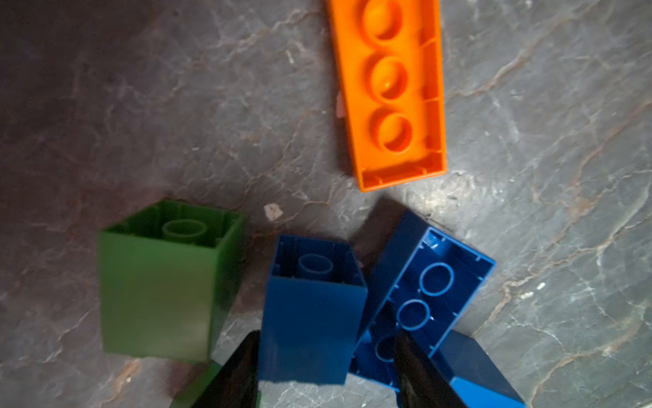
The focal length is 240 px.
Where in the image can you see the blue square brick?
(310, 313)

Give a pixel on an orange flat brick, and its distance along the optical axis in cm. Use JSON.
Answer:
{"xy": [392, 86], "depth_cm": 8.2}

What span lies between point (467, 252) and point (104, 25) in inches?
5.74

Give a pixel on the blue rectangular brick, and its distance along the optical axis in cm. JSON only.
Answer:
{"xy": [429, 291], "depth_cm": 9.5}

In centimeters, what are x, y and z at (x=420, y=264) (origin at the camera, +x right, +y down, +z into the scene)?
(3.8, 2.2, 9.5)

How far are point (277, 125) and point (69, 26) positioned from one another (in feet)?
0.230

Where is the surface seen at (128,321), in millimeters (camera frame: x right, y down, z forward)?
(-58, 33, 71)

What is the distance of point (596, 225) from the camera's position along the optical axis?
113 mm

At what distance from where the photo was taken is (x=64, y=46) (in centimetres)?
8.0

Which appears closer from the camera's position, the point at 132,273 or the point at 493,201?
the point at 132,273

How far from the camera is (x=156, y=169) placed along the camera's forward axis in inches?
3.62

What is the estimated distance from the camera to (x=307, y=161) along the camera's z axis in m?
0.095

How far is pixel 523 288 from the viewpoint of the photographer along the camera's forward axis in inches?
4.73

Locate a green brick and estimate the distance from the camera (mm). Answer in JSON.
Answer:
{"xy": [161, 291], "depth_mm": 70}

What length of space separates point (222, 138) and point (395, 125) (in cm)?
6.3

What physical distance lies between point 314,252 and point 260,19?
81 mm

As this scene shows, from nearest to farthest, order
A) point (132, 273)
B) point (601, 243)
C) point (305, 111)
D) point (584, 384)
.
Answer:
point (132, 273) → point (305, 111) → point (601, 243) → point (584, 384)

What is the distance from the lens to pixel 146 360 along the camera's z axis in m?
0.114

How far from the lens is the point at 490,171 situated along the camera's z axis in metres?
0.102

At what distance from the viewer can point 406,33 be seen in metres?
0.078

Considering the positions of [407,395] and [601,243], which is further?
[601,243]
